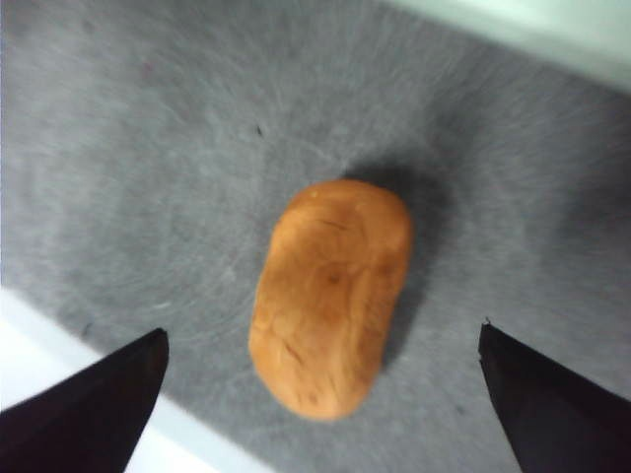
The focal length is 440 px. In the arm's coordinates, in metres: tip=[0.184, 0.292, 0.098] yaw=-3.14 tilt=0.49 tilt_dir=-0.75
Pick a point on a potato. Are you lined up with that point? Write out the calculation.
Potato: at (330, 297)
Spot straight below the gripper: (349, 324)
Gap right in the image ≈ -0.007 m
Gap up in the image ≈ 0.009 m
Image right, in the arm's axes = (cos(yaw), sin(yaw)) = (cos(-3.14), sin(-3.14)) = (-1.000, -0.002)
Image up, in the arm's axes = (-sin(yaw), cos(yaw)) = (0.002, -1.000)
Move = gap right · image right + gap up · image up = -0.007 · (-1.000, -0.002) + 0.009 · (0.002, -1.000) = (0.007, -0.009) m
Goal = tip + move = (0.184, 0.292) + (0.007, -0.009) = (0.191, 0.283) m
Length of the move = √(0.007² + (-0.009)²) = 0.011 m
Lined up (within 0.02 m)? 0.011 < 0.02, so yes
